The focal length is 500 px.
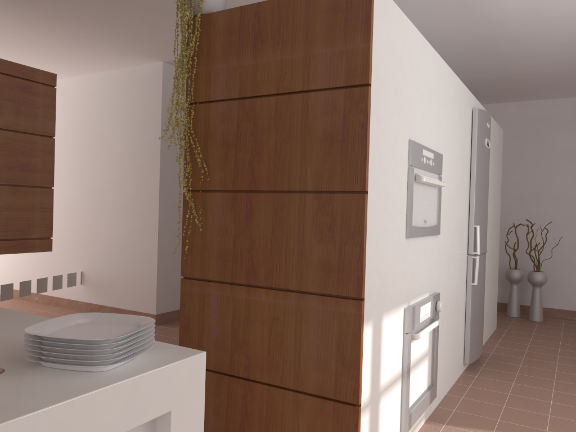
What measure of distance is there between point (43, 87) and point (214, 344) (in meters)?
2.20

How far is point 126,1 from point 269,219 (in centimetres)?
219

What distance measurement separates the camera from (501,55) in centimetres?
425

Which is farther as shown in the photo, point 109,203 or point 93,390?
point 109,203

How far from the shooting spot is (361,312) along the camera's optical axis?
1.86 m

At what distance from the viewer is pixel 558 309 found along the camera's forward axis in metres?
5.68

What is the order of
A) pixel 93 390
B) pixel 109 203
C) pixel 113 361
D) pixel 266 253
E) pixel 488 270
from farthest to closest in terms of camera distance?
pixel 109 203
pixel 488 270
pixel 266 253
pixel 113 361
pixel 93 390

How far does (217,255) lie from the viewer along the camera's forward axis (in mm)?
2205

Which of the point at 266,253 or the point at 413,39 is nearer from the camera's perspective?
the point at 266,253

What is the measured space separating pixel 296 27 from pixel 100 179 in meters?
3.72

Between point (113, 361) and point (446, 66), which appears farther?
point (446, 66)

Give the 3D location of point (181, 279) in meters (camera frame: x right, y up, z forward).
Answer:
(-0.49, -0.30, 2.31)

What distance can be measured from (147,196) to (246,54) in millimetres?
2967

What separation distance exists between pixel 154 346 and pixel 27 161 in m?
2.55

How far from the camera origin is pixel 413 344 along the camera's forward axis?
95.5 inches

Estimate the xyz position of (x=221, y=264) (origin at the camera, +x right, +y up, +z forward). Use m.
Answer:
(-0.29, -0.21, 2.19)

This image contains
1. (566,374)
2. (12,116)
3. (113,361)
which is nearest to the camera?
(113,361)

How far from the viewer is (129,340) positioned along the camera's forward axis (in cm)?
104

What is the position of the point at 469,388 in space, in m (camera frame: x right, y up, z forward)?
(1.18, -1.13, 3.26)

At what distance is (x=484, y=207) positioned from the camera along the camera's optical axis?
3.75 meters

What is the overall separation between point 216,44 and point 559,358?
143 inches

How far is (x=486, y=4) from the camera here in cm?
323

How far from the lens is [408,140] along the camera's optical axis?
2.29 meters
